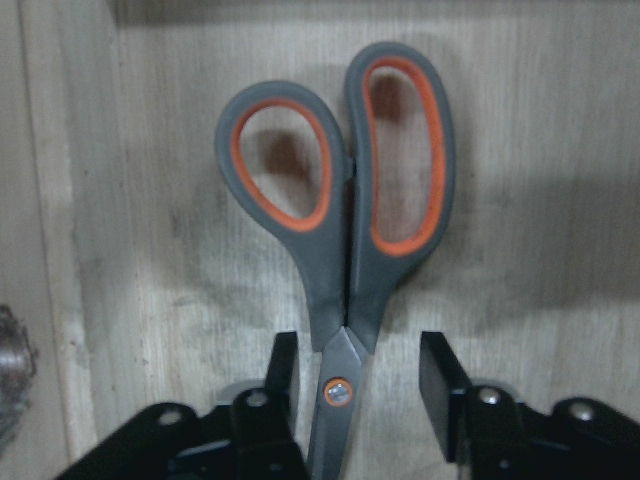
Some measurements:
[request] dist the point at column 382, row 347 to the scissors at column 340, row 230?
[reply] Approximately 5.5 cm
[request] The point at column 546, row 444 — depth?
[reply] Approximately 10.0 cm
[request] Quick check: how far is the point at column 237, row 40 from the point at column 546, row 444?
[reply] Approximately 15.3 cm
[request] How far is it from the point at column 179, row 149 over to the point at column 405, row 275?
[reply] Approximately 9.5 cm
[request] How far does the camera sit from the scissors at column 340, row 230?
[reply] Approximately 14.8 cm
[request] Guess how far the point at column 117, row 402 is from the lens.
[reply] Approximately 15.8 cm
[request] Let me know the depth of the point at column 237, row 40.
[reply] Approximately 16.3 cm
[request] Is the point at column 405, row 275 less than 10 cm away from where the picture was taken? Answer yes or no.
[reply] No
